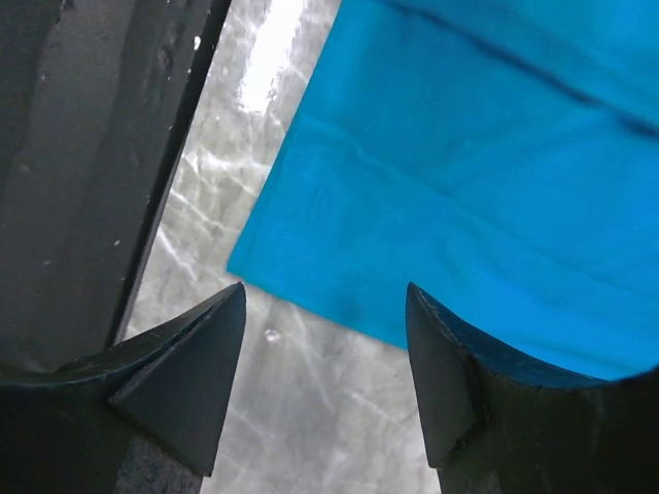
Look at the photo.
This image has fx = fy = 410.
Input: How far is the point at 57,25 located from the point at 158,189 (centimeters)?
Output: 8.6
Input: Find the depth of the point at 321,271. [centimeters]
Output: 20.7
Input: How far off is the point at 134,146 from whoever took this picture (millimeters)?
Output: 196
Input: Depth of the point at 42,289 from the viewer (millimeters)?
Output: 202
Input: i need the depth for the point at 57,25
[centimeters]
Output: 18.6
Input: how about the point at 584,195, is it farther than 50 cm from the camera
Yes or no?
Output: no
